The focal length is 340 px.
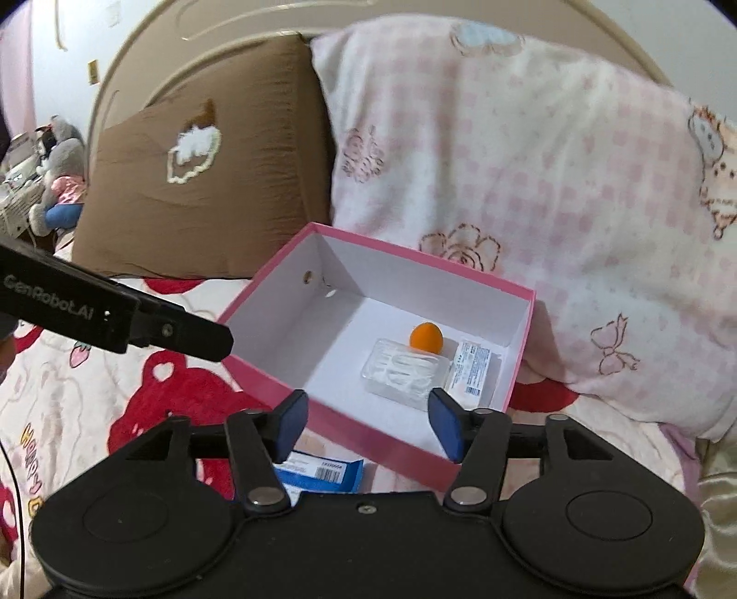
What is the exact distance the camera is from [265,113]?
381 mm

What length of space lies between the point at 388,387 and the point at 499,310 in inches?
6.01

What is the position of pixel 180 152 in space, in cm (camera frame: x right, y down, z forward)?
(-29.7, -26.6, 44.4)

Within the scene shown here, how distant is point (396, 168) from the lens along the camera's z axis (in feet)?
1.20

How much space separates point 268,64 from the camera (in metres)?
0.35

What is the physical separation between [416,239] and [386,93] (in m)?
0.17

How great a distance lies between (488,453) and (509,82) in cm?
35.7

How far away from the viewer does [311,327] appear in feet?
1.47

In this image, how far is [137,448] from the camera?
0.07 meters

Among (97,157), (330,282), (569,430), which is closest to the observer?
(569,430)

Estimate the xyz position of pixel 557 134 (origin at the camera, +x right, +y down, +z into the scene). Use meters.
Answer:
(0.198, -0.192, 0.279)

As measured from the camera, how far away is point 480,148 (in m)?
0.32

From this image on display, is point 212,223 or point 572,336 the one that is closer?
point 572,336

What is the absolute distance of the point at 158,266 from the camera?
0.52 m

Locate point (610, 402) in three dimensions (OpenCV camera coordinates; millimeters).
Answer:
(298, 101, 334)

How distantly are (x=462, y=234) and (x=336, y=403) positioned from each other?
236 mm

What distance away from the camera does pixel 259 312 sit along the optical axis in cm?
38.3

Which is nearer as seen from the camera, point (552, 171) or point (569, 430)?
point (569, 430)

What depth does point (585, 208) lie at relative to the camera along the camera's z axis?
0.28 meters

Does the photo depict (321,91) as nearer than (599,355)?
No

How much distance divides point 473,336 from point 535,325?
86 millimetres

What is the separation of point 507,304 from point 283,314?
269 millimetres

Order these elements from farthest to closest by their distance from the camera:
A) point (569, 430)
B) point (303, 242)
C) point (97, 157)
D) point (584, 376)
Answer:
point (97, 157) > point (303, 242) > point (584, 376) > point (569, 430)
